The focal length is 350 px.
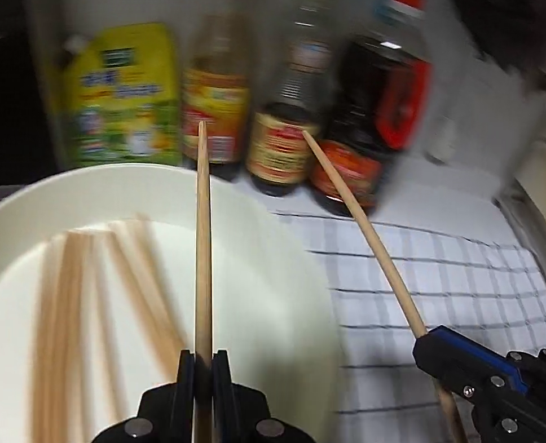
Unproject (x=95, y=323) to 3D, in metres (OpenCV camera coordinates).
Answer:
(-0.128, 0.073, 0.219)

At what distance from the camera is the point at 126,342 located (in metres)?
0.21

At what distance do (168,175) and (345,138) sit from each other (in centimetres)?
17.6

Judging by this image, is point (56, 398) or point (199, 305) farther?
point (56, 398)

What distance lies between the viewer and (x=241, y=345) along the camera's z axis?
0.24m

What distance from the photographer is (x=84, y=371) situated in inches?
7.56

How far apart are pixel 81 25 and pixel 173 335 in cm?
33.1

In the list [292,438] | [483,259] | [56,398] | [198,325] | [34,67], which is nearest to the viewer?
[292,438]

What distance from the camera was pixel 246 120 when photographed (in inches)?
13.50

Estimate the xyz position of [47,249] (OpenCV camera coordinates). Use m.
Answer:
(-0.193, 0.019, 0.252)

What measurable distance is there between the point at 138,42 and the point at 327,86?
199mm

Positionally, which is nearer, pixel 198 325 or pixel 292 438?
pixel 292 438

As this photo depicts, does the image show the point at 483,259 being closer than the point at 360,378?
No

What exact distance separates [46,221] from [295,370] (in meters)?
0.24

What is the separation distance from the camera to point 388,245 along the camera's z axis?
35.6 cm

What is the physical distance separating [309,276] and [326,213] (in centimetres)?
17.5

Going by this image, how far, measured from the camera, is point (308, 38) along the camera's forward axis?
0.28m

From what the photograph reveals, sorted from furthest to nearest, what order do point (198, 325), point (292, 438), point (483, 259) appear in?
point (483, 259) > point (198, 325) > point (292, 438)

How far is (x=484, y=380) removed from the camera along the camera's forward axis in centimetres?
11.0

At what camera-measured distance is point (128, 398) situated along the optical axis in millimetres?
188

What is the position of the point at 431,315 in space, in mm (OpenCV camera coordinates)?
(168, 89, 323)

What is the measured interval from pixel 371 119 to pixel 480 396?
277 mm

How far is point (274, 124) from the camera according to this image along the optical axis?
13.15 inches
